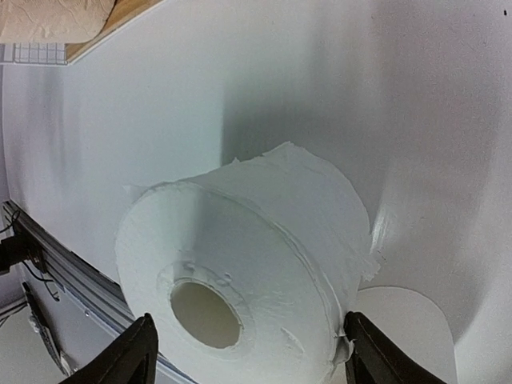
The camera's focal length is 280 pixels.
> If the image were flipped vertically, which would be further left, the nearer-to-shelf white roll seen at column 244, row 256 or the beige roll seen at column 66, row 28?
The beige roll.
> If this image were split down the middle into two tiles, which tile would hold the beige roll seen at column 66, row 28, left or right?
Left.
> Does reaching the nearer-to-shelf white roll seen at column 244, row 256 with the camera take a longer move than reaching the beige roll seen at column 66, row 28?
No.
